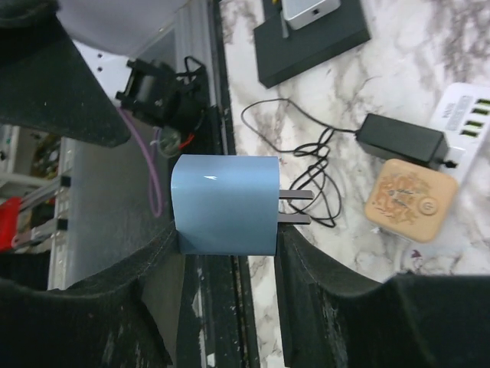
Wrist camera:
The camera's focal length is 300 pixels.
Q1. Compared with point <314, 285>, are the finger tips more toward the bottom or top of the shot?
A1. The finger tips are closer to the top edge than point <314, 285>.

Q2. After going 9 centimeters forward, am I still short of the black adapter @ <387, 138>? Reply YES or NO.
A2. YES

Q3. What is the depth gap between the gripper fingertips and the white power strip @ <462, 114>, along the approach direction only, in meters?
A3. Close to 0.149 meters.

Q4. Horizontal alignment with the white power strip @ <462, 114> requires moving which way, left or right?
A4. From what I can see, right.

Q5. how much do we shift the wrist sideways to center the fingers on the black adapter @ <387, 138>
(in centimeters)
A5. 13.4 centimeters to the right, more or less.

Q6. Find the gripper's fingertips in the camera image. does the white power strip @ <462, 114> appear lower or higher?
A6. The white power strip @ <462, 114> is higher in the camera image.

